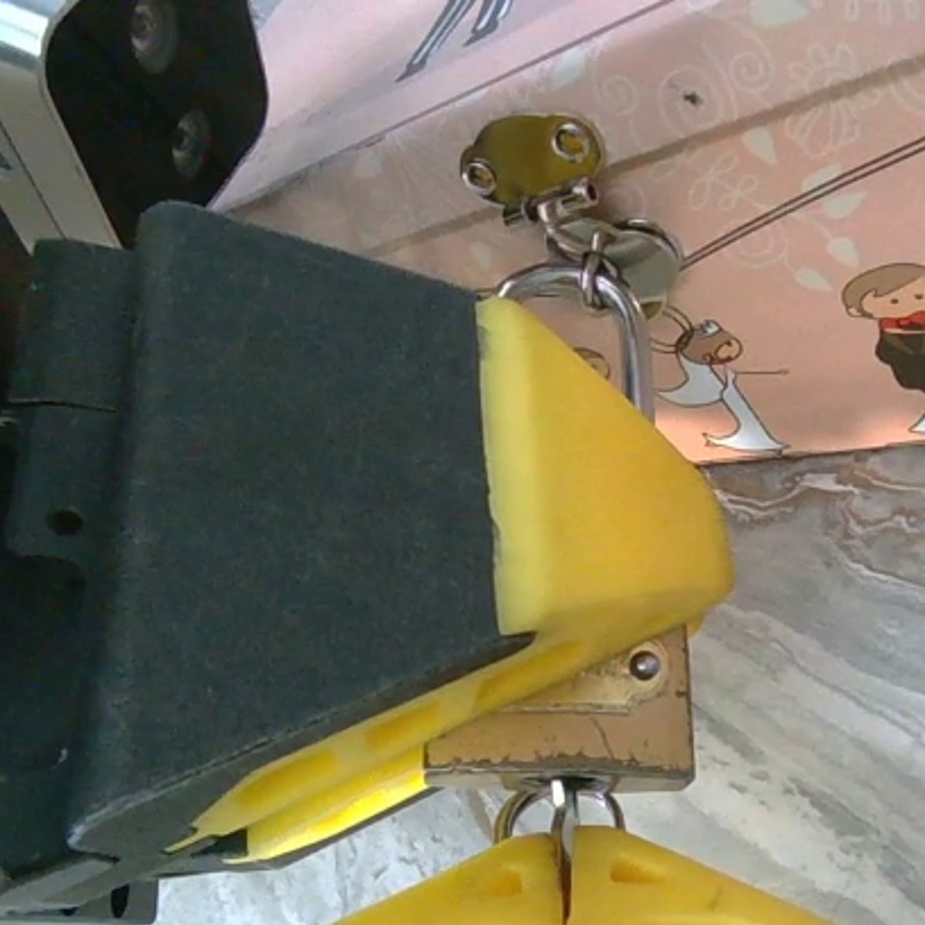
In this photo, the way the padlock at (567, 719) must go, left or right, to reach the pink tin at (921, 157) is right.
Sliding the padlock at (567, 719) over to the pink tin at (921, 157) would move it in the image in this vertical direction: up.
